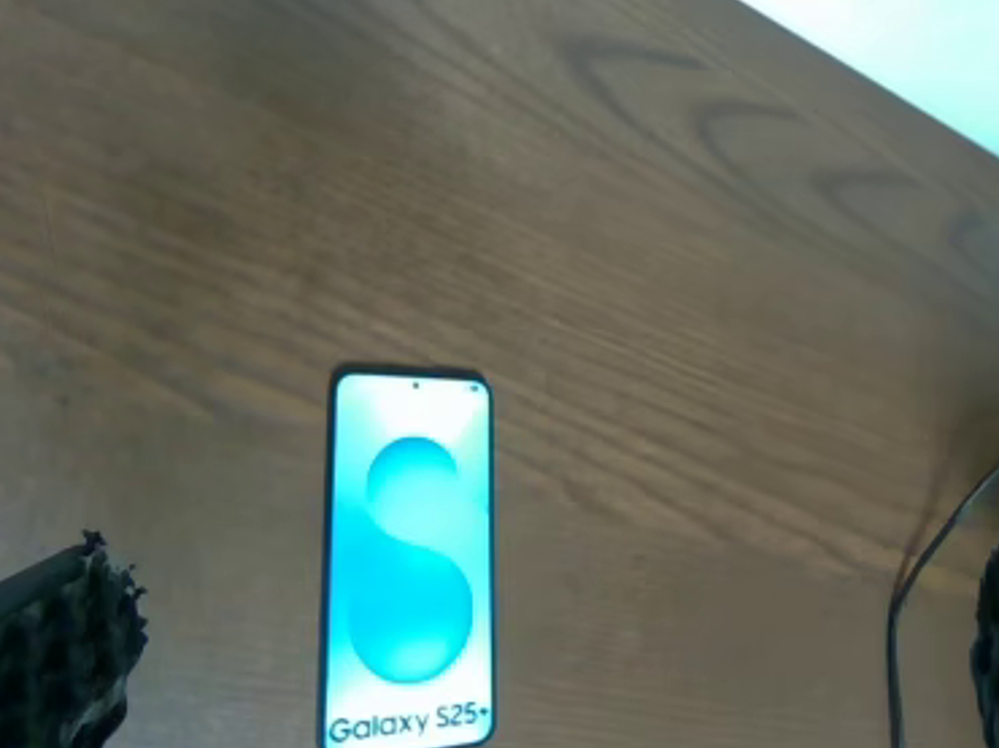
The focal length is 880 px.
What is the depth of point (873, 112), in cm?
63.3
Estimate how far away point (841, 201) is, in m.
0.589
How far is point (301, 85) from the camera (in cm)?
40.9
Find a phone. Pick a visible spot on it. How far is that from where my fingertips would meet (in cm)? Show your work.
Where the fingertips would meet: at (556, 608), depth ≈ 9.5 cm
Phone: at (406, 619), depth ≈ 36.7 cm
Ahead = object depth − fingertip depth = 36.7 − 9.5 = 27.2 cm
Right of the fingertips ≈ -6.6 cm
Down from the fingertips ≈ 10.1 cm
Total distance = √(ahead² + right² + down²) = √(27.2² + (-6.6)² + 10.1²) = 29.8 cm
